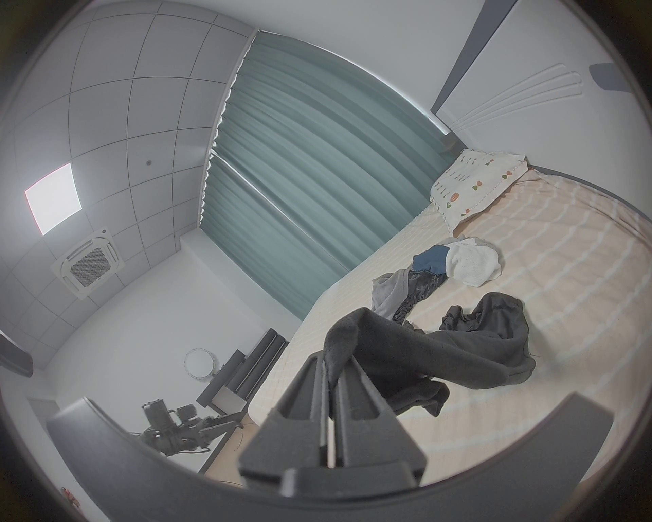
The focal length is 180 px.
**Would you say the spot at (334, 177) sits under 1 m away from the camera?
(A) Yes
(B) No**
(B)

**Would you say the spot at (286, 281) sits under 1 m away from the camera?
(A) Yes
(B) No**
(B)

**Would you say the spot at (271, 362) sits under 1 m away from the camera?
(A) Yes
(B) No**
(B)

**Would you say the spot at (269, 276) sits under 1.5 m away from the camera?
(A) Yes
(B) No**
(B)

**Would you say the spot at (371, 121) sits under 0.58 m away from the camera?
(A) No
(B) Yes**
(A)

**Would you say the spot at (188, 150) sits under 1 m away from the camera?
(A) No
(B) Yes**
(A)

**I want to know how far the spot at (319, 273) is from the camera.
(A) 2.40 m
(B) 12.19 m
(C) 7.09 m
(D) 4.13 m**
(A)

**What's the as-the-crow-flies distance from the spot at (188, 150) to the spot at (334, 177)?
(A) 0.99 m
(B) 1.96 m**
(B)

